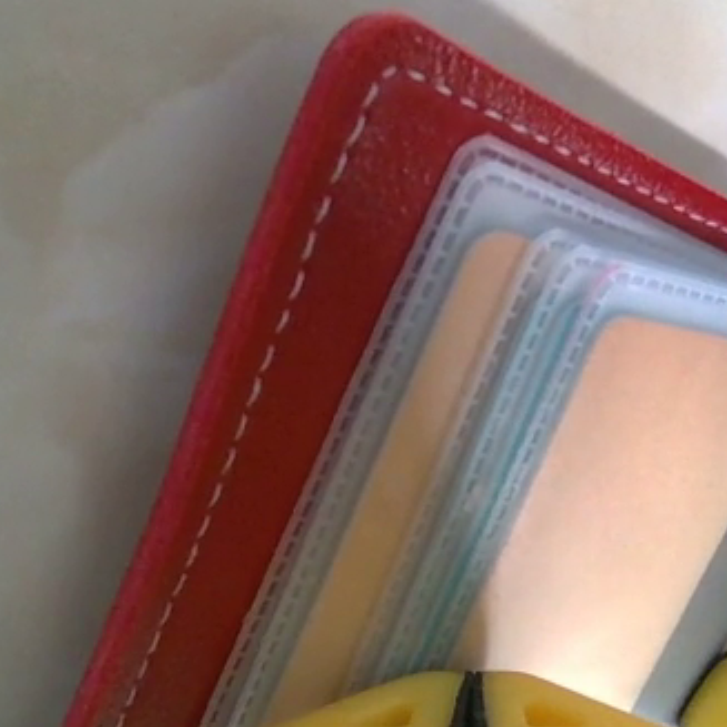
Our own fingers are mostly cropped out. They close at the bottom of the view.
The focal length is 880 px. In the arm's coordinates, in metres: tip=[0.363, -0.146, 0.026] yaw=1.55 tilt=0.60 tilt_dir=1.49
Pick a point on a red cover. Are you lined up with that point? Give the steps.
Red cover: pixel (399, 96)
Where the gripper would land, going straight down: (409, 643)
Gap right in the picture ≈ -0.004 m
Gap up in the picture ≈ 0.064 m
Picture right, in the arm's axes = (cos(yaw), sin(yaw)) = (cos(1.55), sin(1.55)) = (0.021, 1.000)
Picture up, in the arm's axes = (-sin(yaw), cos(yaw)) = (-1.000, 0.021)
Move = gap right · picture right + gap up · picture up = -0.004 · (0.021, 1.000) + 0.064 · (-1.000, 0.021) = (-0.064, -0.003) m
Goal = tip + move = (0.363, -0.146) + (-0.064, -0.003) = (0.299, -0.149) m
Length of the move = √((-0.064)² + (-0.003)²) = 0.064 m
Lined up (within 0.02 m)? 0.064 ≥ 0.02, so no
